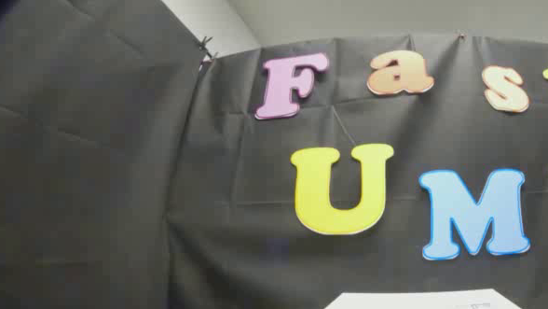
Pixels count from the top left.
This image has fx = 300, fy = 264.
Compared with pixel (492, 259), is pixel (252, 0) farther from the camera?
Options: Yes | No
Yes
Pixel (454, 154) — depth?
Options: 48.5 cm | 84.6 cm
84.6 cm
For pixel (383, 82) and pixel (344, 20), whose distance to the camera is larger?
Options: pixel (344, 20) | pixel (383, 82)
pixel (344, 20)
